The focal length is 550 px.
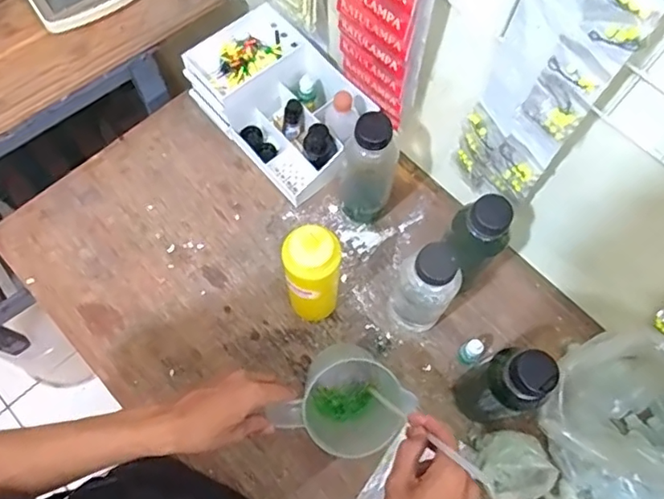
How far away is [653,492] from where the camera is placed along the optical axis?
56.6 cm

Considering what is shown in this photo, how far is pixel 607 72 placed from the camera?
1.298 feet

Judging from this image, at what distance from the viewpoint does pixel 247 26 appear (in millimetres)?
740

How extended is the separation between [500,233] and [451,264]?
0.232 ft

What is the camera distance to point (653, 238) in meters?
0.554

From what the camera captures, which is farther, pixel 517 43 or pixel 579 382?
pixel 579 382

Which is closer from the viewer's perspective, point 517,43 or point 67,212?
point 517,43

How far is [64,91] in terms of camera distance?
71.5 centimetres

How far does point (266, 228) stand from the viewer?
2.415ft

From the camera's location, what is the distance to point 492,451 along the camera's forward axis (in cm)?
61.3

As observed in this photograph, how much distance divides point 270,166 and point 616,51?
47.1 cm

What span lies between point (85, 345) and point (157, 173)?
0.814ft

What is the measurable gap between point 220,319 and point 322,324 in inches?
5.07

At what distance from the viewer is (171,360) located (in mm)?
672

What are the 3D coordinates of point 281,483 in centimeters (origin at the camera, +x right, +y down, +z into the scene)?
(-5.7, 26.5, 62.3)

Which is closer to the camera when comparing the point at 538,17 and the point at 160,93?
the point at 538,17

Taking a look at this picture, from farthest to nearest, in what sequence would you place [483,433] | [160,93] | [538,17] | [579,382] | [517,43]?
1. [160,93]
2. [483,433]
3. [579,382]
4. [517,43]
5. [538,17]

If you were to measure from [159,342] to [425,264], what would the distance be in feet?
1.148

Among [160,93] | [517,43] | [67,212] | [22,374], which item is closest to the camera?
[517,43]

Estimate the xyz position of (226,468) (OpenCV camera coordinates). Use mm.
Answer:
(-121, 249, 627)

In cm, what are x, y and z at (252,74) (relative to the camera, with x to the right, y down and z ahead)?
(-10.4, -22.7, 71.3)

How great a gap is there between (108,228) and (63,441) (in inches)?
14.42

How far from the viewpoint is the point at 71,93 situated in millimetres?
725
